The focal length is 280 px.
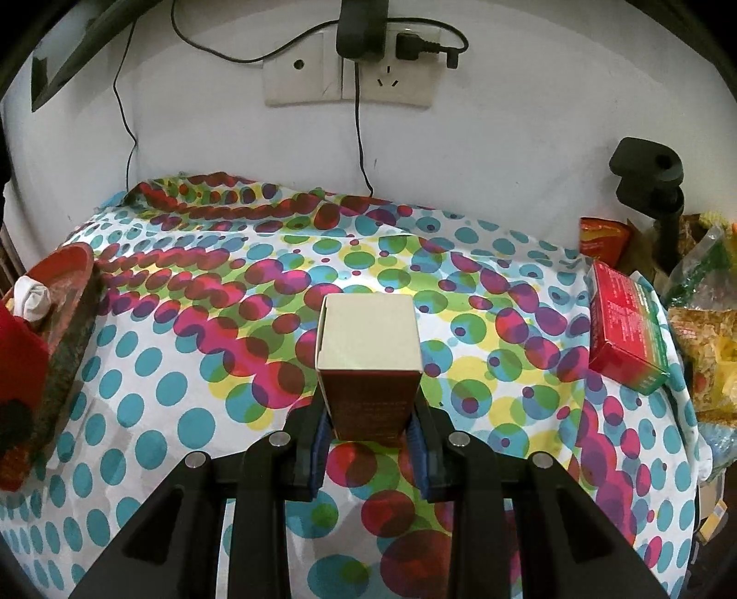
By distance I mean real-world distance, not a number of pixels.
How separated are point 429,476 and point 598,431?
0.14 metres

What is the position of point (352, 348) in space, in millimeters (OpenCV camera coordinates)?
(-4, 9, 75)

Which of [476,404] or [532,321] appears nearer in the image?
[476,404]

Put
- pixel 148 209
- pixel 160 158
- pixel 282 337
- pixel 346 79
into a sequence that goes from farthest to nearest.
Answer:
pixel 148 209 > pixel 160 158 > pixel 346 79 > pixel 282 337

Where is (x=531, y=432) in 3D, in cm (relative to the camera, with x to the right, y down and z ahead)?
(8.9, 6.5, 12.6)

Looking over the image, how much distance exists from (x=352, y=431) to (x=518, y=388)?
0.10m

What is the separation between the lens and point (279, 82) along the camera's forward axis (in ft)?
0.67

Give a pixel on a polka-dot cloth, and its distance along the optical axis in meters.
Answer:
(506,414), 0.135 meters

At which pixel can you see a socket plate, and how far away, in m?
(346, 78), 0.194 m

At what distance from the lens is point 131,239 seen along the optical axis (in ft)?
0.84

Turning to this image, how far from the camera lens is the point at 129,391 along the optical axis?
0.13m

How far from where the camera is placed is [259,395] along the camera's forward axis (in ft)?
0.46

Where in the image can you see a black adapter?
(362,30)

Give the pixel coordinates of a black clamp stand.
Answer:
(650, 184)

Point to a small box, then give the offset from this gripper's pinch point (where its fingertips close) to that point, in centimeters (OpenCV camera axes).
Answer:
(368,360), offset (-0.1, -2.4, -5.7)

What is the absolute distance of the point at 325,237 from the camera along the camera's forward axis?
24.8cm

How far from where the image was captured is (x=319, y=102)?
0.719ft

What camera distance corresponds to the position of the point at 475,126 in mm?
209

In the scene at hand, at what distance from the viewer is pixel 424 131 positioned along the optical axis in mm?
225

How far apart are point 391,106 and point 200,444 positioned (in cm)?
29.9

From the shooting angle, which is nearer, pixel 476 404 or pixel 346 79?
pixel 476 404

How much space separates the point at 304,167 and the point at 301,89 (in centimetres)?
9.0
